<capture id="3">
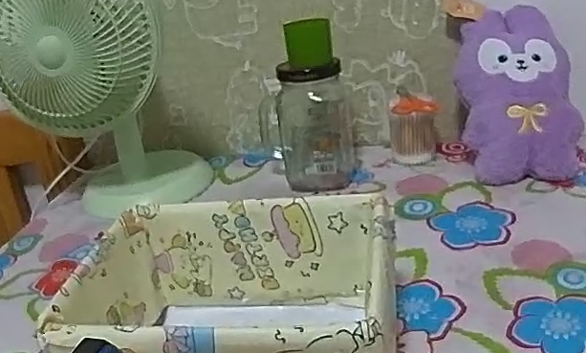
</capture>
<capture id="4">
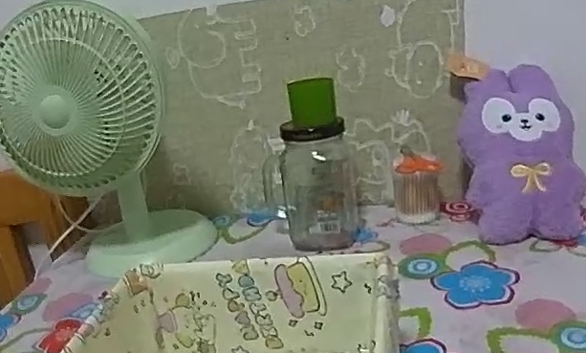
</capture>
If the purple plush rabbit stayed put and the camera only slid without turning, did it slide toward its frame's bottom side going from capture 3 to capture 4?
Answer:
No.
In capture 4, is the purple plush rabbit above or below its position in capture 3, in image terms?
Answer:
Below.
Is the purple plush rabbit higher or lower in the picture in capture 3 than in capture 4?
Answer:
Higher.
